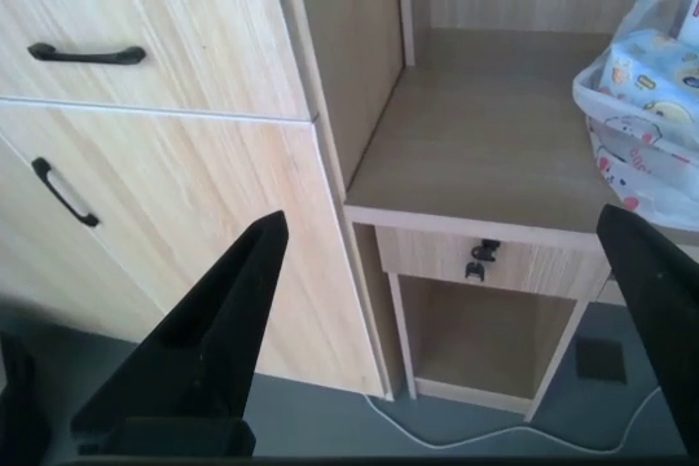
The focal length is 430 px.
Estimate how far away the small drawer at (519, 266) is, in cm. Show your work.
Physical span ≈ 25.5 cm
Endpoints: (381, 251), (607, 277)
Apparent span = √((607 − 381)² + (277 − 251)²) = 227 px
Depth = focal length × physical span ÷ apparent span = 430 × 25.5 ÷ 227 = 48.3 cm
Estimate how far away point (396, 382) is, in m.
0.875
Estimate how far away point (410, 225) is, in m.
0.448
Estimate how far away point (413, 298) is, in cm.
70.8
